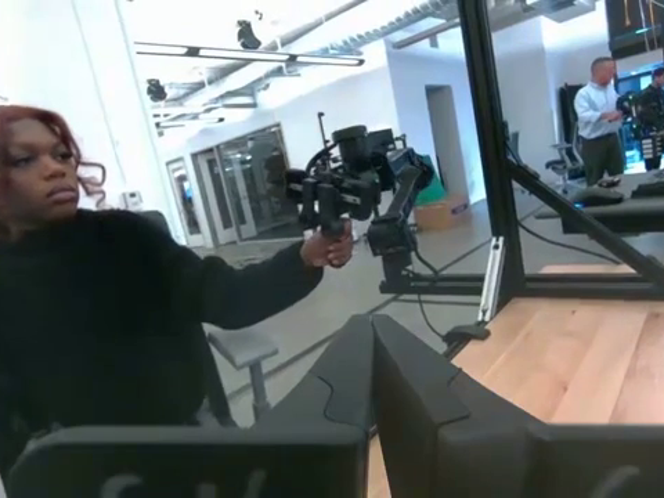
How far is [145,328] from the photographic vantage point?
2.344ft

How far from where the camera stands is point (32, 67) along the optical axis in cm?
246.2

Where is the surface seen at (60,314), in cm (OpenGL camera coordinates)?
(-39.6, -9.6, -65.0)

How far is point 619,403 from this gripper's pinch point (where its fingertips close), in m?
0.442

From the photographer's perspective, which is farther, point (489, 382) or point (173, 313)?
point (173, 313)

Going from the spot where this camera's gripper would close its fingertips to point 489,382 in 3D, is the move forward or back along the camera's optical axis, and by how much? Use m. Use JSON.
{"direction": "forward", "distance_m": 0.414}

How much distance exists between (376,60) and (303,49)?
84.1cm

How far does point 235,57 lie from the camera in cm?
478.0

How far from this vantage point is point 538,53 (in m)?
4.257

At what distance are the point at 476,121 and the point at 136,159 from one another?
7.546 ft

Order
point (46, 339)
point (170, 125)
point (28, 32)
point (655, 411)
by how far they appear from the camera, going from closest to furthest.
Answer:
point (655, 411) → point (46, 339) → point (28, 32) → point (170, 125)

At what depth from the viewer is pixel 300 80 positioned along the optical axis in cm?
506.1

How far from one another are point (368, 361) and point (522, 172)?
2.349 feet

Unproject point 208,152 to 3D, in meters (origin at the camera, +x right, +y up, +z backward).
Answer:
(-1.351, 1.049, -4.902)

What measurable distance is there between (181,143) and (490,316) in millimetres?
4739

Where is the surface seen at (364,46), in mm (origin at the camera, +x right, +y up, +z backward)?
(369, 2296, -5074)

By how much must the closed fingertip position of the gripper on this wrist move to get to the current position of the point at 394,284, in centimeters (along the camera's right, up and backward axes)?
(12.3, -5.6, -84.3)

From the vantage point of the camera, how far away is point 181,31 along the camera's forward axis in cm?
414.2

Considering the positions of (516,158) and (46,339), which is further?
(516,158)

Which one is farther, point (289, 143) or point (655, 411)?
point (289, 143)

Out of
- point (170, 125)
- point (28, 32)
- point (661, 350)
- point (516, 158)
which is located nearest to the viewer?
point (661, 350)

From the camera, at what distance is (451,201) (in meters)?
5.167

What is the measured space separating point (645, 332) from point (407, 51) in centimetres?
514.4

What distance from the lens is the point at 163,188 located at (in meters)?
2.638

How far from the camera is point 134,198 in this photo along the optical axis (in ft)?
8.390

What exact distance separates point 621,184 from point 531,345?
2.744 feet

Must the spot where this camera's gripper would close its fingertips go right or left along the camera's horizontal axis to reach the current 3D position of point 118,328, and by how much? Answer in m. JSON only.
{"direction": "left", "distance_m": 0.340}
